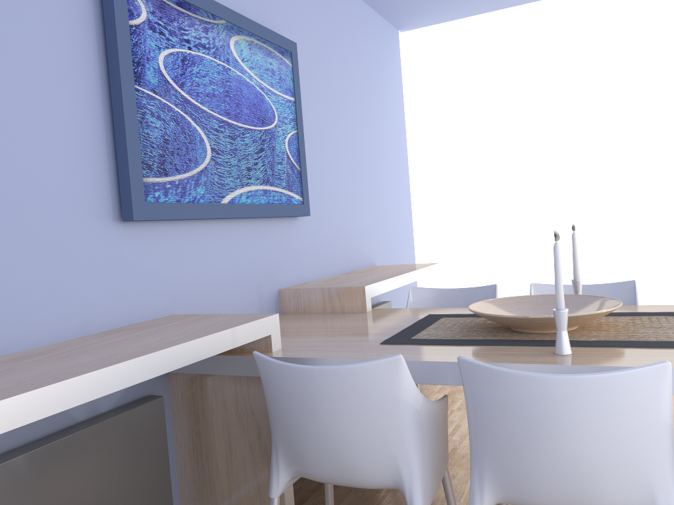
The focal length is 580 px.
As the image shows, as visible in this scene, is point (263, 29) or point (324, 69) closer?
point (263, 29)

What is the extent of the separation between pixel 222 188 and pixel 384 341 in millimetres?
947

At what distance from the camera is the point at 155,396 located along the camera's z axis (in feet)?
6.61

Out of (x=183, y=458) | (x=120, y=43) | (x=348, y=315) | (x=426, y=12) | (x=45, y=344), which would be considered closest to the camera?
(x=45, y=344)

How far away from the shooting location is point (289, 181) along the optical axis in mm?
2899

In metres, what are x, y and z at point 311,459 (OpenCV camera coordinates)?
(-0.07, 0.55, 1.56)

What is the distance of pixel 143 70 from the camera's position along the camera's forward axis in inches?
79.8

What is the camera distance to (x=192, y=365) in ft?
6.64

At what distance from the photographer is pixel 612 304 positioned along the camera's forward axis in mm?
1945

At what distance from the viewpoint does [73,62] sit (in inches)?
72.6

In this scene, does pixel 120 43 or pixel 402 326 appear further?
pixel 402 326

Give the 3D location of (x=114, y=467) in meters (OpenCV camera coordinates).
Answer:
(-0.69, 0.66, 1.81)

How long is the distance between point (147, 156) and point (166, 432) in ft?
3.14

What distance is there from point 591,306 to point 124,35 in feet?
6.05

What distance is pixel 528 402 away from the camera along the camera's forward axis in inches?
49.8

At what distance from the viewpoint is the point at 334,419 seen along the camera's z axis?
58.5 inches

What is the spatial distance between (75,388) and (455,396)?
2835 mm

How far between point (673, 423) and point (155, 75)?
1.89 metres

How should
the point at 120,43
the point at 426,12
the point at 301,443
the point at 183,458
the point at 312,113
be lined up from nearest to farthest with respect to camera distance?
1. the point at 301,443
2. the point at 120,43
3. the point at 183,458
4. the point at 312,113
5. the point at 426,12

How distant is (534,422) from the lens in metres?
1.27

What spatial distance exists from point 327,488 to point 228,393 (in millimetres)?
466

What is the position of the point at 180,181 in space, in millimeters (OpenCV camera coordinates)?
(-582, -265, 2165)

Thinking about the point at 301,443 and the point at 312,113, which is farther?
the point at 312,113
